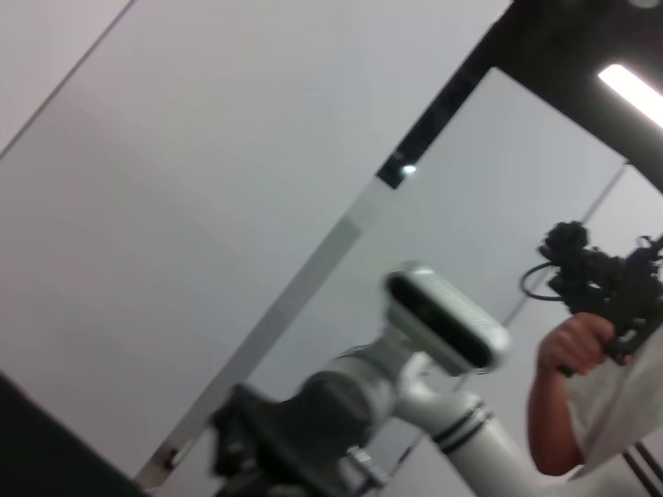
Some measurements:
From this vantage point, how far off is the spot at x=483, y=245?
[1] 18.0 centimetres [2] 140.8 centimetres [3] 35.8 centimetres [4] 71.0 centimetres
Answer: 2
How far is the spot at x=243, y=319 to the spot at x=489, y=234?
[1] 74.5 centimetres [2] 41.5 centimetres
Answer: 1
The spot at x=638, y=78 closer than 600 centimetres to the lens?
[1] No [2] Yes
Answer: 2
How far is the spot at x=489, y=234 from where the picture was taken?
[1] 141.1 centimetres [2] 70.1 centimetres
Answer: 1
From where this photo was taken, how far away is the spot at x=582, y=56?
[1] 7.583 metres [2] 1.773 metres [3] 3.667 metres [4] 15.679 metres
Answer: 3
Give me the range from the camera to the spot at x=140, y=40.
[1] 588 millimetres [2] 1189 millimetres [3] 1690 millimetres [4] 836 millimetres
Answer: 4
